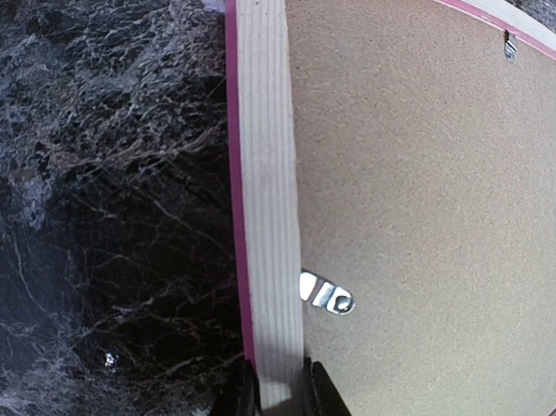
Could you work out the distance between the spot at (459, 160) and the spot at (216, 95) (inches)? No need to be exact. 4 in
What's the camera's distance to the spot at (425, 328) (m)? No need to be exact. 0.12 m
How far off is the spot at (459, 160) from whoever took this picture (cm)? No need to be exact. 12 cm
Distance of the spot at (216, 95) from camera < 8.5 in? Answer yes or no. Yes
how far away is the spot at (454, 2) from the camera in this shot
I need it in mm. 113 mm
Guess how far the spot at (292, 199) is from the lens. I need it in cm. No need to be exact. 9 cm
